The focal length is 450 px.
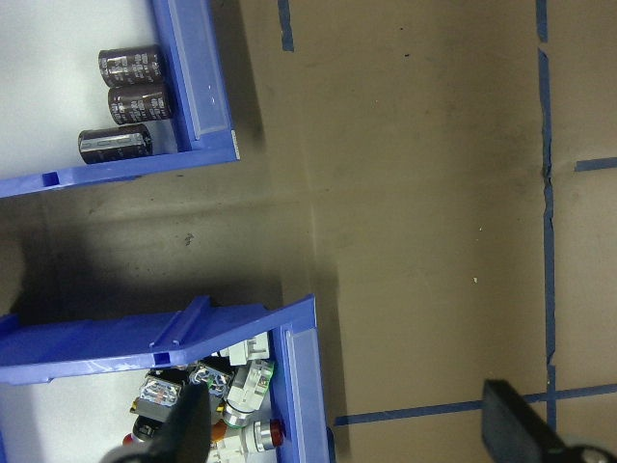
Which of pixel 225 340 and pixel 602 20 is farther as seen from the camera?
pixel 602 20

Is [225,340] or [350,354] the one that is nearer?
[225,340]

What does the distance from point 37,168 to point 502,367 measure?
0.498m

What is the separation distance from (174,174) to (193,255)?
8.0cm

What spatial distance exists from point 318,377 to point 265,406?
0.077 m

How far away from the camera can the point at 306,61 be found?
1.348 ft

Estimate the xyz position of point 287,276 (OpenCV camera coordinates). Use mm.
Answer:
(-24, 45, 441)

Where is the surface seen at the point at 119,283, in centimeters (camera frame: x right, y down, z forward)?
(-19.0, 5.1, 43.7)

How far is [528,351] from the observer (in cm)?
46.3

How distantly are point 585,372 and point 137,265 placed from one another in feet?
1.558

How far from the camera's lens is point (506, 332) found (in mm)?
458

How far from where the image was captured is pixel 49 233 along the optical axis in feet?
1.402

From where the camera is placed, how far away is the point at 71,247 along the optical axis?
0.430m

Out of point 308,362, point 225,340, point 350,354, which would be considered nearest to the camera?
point 225,340

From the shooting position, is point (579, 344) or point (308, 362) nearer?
point (308, 362)

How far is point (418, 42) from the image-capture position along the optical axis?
1.350 feet

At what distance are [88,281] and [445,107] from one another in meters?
0.383

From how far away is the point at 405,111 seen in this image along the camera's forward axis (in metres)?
0.421

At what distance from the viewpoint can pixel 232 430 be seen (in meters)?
0.412

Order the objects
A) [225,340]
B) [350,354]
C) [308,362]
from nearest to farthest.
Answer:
[225,340] < [308,362] < [350,354]

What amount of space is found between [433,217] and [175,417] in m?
0.357

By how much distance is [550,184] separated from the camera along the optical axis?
43.6cm

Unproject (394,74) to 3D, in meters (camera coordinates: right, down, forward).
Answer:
(0.077, -0.145, 0.415)
